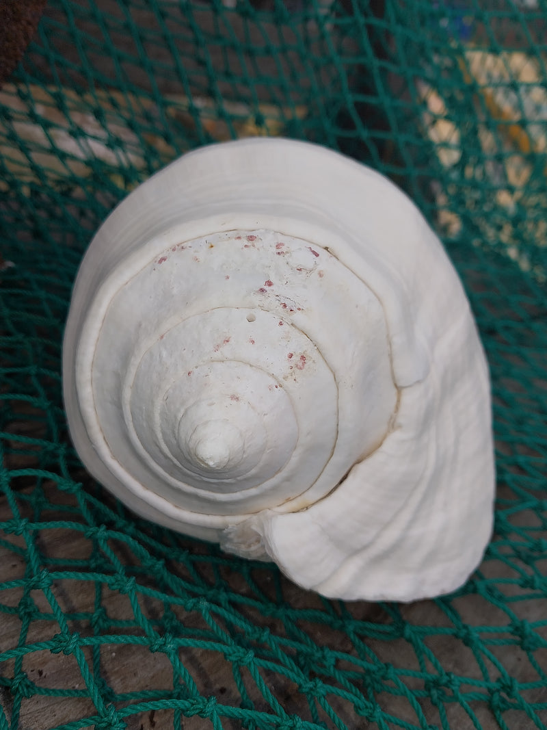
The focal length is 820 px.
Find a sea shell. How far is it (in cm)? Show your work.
Pixel: (286, 372)
Endpoints: (137, 189), (461, 580)
Size in pixels = √((461 − 137)² + (580 − 189)²) = 508 px
Real size ≈ 15.0 cm
Depth = focal length × real size ÷ size in pixels = 820 × 15.0 ÷ 508 = 24.2 cm
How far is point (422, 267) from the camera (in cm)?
26.2
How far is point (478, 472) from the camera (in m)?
0.28
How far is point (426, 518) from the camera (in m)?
0.27
